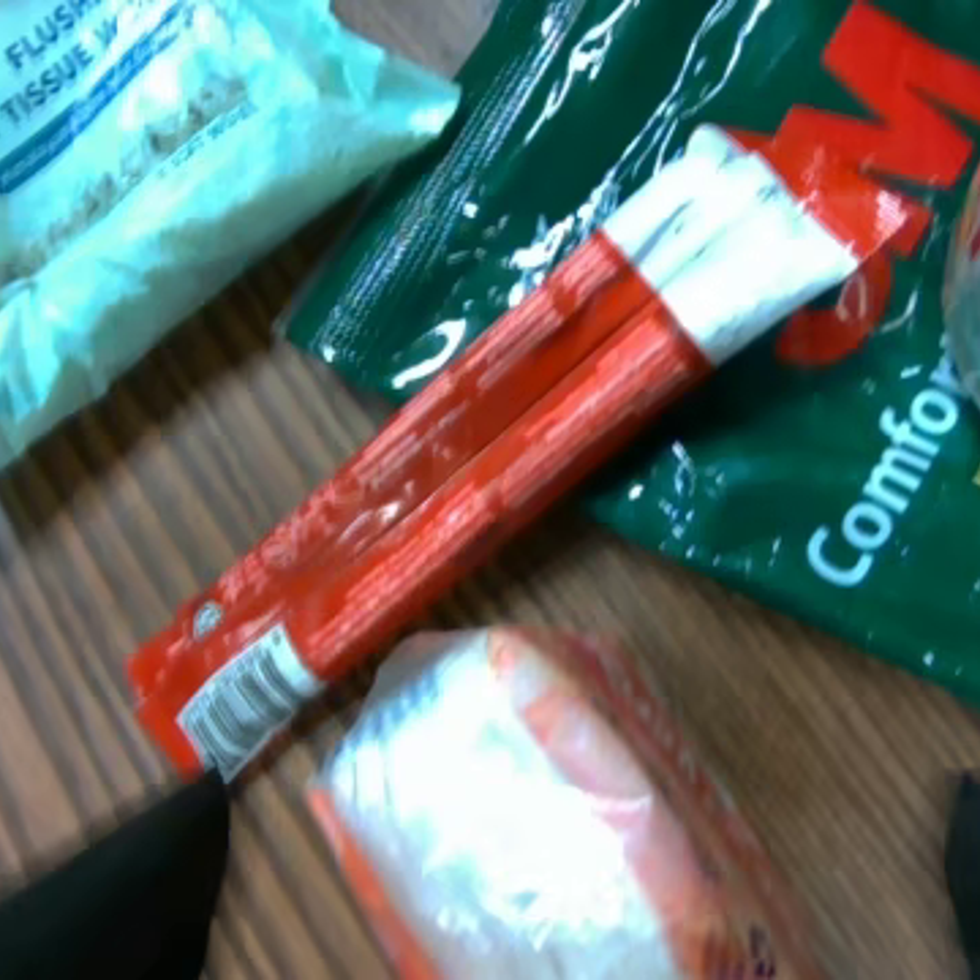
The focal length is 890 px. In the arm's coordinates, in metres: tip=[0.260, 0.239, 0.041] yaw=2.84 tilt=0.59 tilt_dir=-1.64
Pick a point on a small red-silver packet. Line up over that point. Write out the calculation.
Small red-silver packet: at (545, 845)
Going straight down, the gripper lands at: (585, 812)
Offset right in the picture ≈ 0.000 m
Offset up in the picture ≈ 0.001 m
Picture right, in the arm's axes = (cos(yaw), sin(yaw)) = (cos(2.84), sin(2.84)) = (-0.955, 0.297)
Picture up, in the arm's axes = (-sin(yaw), cos(yaw)) = (-0.297, -0.955)
Move = offset right × picture right + offset up × picture up = 0.000 × (-0.955, 0.297) + 0.001 × (-0.297, -0.955) = (0.000, -0.001) m
Target = tip + move = (0.260, 0.239) + (0.000, -0.001) = (0.260, 0.238) m
Length of the move = √(0.000² + (-0.001)²) = 0.001 m
Lined up already (within 0.02 m)? 0.001 < 0.02, so yes
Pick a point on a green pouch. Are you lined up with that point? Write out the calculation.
Green pouch: at (828, 485)
Going straight down, the gripper lands at: (585, 812)
Offset right in the picture ≈ 0.030 m
Offset up in the picture ≈ 0.041 m
Picture right, in the arm's axes = (cos(yaw), sin(yaw)) = (cos(2.84), sin(2.84)) = (-0.955, 0.297)
Picture up, in the arm's axes = (-sin(yaw), cos(yaw)) = (-0.297, -0.955)
Move = offset right × picture right + offset up × picture up = 0.030 × (-0.955, 0.297) + 0.041 × (-0.297, -0.955) = (-0.041, -0.030) m
Target = tip + move = (0.260, 0.239) + (-0.041, -0.030) = (0.219, 0.209) m
Length of the move = √((-0.041)² + (-0.030)²) = 0.051 m
Lined up (within 0.02 m)? 0.051 ≥ 0.02, so no
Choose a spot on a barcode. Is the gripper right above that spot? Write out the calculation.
Barcode: at (243, 709)
Going straight down, the gripper lands at: (585, 812)
Offset right in the picture ≈ -0.065 m
Offset up in the picture ≈ 0.005 m
Picture right, in the arm's axes = (cos(yaw), sin(yaw)) = (cos(2.84), sin(2.84)) = (-0.955, 0.297)
Picture up, in the arm's axes = (-sin(yaw), cos(yaw)) = (-0.297, -0.955)
Move = offset right × picture right + offset up × picture up = -0.065 × (-0.955, 0.297) + 0.005 × (-0.297, -0.955) = (0.061, -0.024) m
Target = tip + move = (0.260, 0.239) + (0.061, -0.024) = (0.321, 0.215) m
Length of the move = √(0.061² + (-0.024)²) = 0.066 m
Lined up (within 0.02 m)? 0.066 ≥ 0.02, so no
